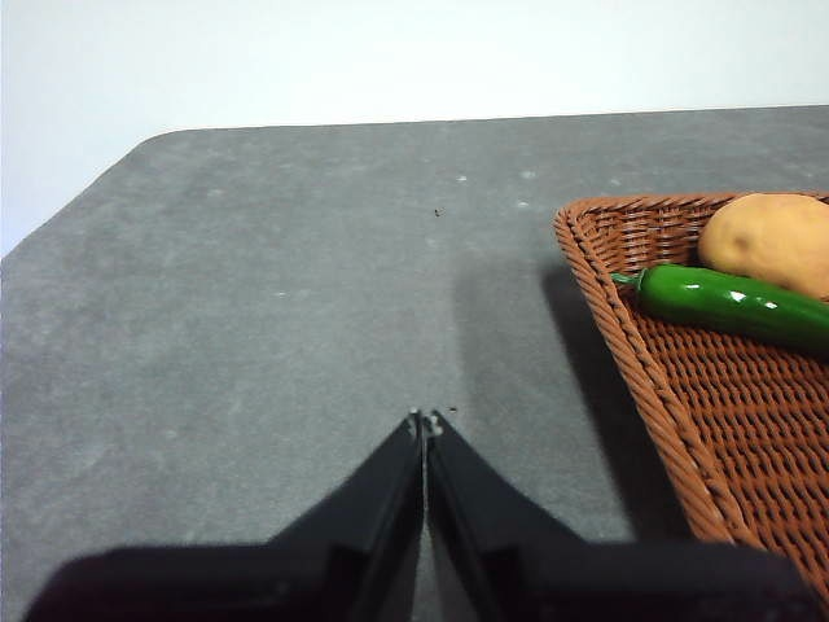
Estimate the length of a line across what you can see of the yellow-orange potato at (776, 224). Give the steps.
Real size ≈ 5.2 cm
Endpoints: (760, 280), (785, 194)
Size in the image = √((785 - 760)² + (280 - 194)²) = 90 px
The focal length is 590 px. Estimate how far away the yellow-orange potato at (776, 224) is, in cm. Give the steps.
Depth = focal length · real size / size in the image = 590 · 5.2 / 90 = 34.1 cm
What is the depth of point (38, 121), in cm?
70.8
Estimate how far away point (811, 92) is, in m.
0.723
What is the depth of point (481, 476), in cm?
9.8
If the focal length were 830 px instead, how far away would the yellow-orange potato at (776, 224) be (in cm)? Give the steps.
Depth = focal length · real size / size in the image = 830 · 5.2 / 90 = 48.0 cm
